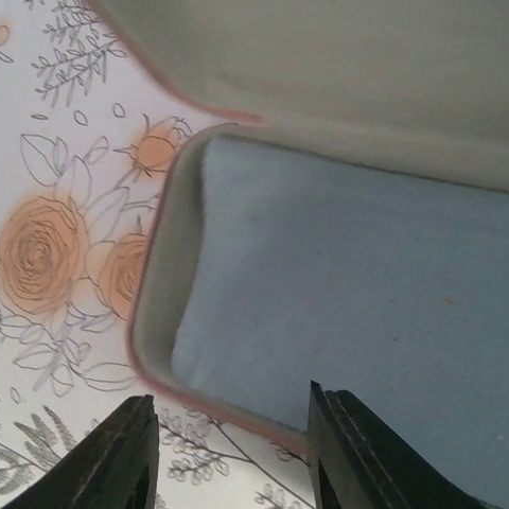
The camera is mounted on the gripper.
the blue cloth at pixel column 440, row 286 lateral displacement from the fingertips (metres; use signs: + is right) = 0.044
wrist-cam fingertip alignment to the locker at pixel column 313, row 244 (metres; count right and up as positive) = locker not visible
